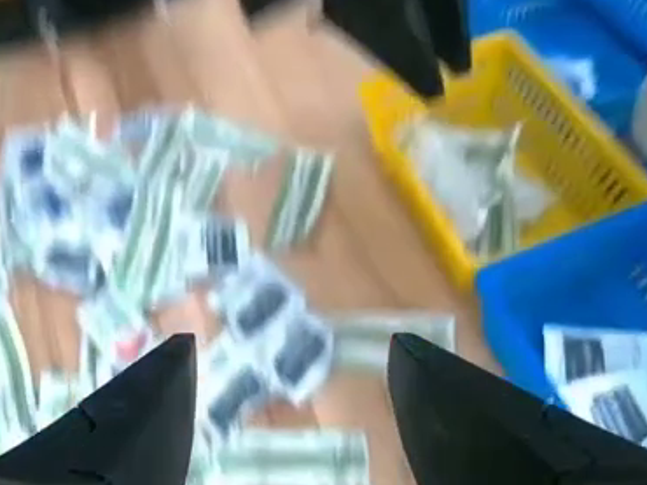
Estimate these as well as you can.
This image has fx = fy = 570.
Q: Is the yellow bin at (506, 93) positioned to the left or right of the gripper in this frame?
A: Right for the yellow bin at (506, 93).
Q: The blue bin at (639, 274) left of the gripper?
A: No.
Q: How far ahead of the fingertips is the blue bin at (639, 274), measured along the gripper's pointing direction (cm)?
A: Something like 19.6 cm.
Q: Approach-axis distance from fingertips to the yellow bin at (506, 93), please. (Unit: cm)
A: 30.3 cm in the pointing direction.
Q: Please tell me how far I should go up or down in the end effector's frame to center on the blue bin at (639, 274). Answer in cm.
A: The gripper should go 6.4 cm down.
